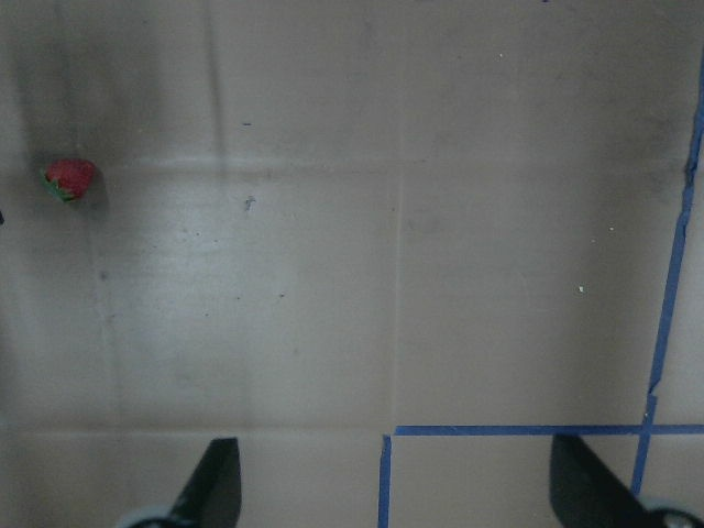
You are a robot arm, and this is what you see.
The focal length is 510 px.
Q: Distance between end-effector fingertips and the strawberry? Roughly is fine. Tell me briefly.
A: That's about 337mm.
